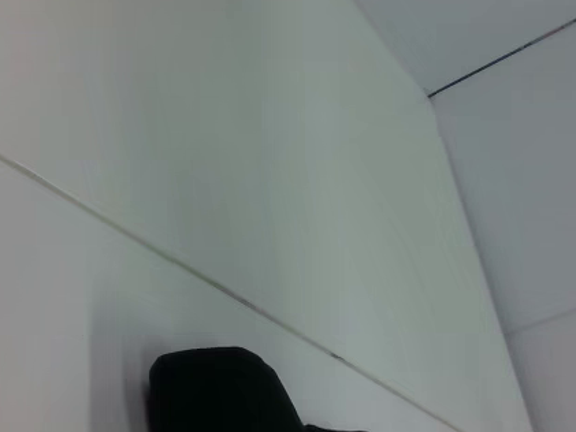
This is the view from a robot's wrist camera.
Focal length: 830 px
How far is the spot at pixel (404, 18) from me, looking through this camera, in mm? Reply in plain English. The depth of the spot at pixel (404, 18) is 1091 millimetres.
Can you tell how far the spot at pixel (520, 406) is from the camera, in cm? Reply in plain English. The depth of the spot at pixel (520, 406) is 96 centimetres.
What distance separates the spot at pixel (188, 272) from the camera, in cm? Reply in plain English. The spot at pixel (188, 272) sits 47 centimetres from the camera.
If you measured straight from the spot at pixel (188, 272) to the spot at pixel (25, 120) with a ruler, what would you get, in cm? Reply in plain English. The segment joining the spot at pixel (188, 272) and the spot at pixel (25, 120) has a length of 13 centimetres.
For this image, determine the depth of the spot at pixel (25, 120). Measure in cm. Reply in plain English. The spot at pixel (25, 120) has a depth from the camera of 40 centimetres.
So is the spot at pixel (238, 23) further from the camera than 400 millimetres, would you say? Yes
